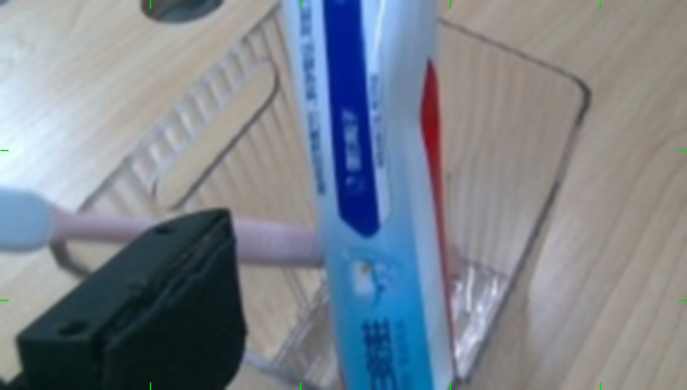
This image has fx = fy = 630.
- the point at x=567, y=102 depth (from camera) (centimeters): 17
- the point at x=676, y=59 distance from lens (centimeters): 32
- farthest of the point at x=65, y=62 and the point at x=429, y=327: point at x=65, y=62
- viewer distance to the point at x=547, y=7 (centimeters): 36
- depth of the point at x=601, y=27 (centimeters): 34
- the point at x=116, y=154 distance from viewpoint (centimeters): 32
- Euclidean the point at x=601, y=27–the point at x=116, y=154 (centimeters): 26
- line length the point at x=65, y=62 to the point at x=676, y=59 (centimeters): 33
